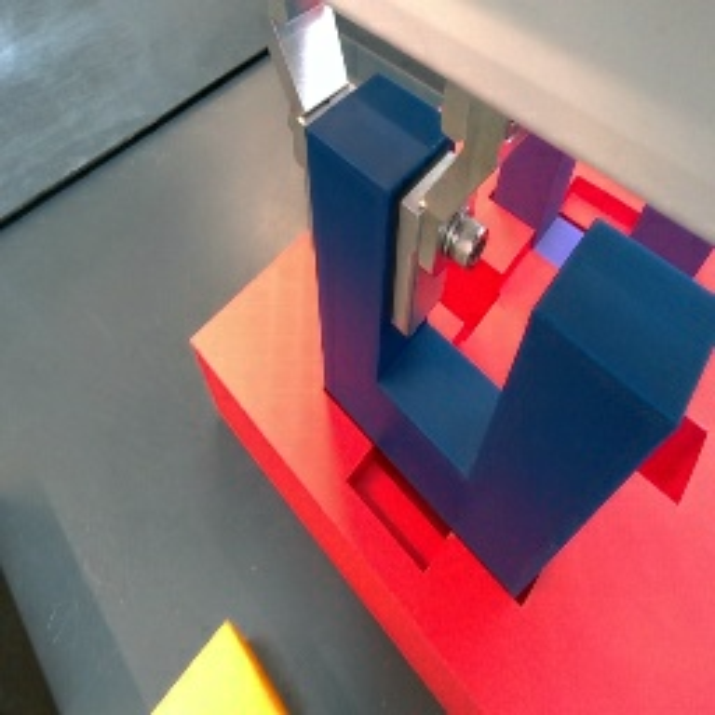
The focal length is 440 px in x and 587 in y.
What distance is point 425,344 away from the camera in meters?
0.175

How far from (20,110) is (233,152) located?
0.159 m

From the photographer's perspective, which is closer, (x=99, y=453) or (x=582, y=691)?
(x=582, y=691)

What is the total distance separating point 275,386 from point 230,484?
63 mm

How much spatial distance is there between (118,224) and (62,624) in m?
0.214

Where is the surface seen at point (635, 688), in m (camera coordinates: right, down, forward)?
(0.095, 0.083, 0.144)

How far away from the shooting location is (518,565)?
0.151m

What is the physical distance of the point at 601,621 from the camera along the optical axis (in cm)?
15.3

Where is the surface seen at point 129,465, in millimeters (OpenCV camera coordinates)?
(-123, 45, 242)

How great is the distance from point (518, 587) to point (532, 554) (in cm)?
1.6

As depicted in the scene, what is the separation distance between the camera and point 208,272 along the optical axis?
1.000ft

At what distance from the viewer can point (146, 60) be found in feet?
1.227

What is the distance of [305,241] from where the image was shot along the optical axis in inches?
9.49

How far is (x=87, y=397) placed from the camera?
262 mm

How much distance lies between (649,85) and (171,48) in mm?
423

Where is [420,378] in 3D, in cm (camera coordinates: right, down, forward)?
(2.7, 0.6, 16.9)

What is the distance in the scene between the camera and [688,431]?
0.192 m

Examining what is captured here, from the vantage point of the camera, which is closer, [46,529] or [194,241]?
[46,529]

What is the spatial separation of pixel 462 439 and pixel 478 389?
19mm

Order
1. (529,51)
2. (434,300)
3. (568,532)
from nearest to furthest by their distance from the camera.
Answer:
(529,51)
(568,532)
(434,300)

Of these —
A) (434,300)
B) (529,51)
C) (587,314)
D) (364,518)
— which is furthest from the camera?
(364,518)

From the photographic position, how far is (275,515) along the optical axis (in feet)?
0.749

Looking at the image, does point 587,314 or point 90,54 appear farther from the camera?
point 90,54
